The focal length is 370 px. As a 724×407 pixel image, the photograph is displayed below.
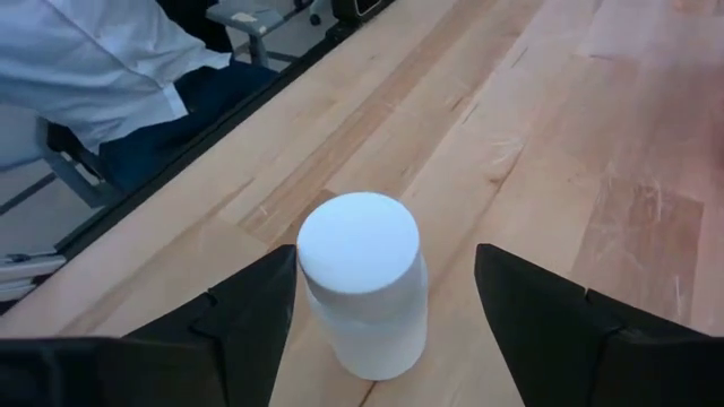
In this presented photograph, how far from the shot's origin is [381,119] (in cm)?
25.4

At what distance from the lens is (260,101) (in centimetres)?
29.0

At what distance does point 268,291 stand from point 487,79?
24.7 cm

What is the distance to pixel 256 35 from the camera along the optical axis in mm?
920

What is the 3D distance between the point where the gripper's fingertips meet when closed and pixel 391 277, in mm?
13

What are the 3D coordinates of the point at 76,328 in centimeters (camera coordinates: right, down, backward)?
(-13.6, 6.1, -17.5)

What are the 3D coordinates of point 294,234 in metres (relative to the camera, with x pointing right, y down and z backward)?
(-0.035, 0.018, -0.197)

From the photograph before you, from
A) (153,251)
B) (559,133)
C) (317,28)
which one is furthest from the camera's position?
(317,28)

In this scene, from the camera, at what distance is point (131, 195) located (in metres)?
0.233

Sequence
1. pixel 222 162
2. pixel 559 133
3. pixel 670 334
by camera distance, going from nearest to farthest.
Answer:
pixel 670 334 → pixel 559 133 → pixel 222 162

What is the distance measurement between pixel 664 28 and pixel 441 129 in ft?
0.692

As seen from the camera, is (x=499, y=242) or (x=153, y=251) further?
(x=153, y=251)

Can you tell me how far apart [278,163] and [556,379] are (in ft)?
0.648

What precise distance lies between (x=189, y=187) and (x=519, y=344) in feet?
0.694

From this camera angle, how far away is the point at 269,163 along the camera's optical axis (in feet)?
0.781

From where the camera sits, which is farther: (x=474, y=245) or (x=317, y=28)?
(x=317, y=28)

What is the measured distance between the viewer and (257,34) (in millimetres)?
915

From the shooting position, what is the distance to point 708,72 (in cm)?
24.3

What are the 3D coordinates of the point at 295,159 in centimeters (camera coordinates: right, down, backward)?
(-4.1, -2.7, -23.7)

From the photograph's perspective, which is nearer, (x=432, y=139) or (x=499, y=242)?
(x=499, y=242)

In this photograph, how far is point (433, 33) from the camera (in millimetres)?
327

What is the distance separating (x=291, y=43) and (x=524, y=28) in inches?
80.13

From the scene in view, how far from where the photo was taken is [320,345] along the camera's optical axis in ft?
0.510

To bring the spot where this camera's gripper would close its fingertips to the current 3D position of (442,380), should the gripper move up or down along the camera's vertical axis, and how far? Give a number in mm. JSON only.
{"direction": "down", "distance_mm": 50}

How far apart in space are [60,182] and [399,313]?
187.5cm

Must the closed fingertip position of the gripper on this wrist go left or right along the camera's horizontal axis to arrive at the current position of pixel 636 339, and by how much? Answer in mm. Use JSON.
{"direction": "right", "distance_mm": 33}

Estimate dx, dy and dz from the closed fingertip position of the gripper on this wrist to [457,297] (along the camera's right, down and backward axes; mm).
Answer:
(33, 24, -53)
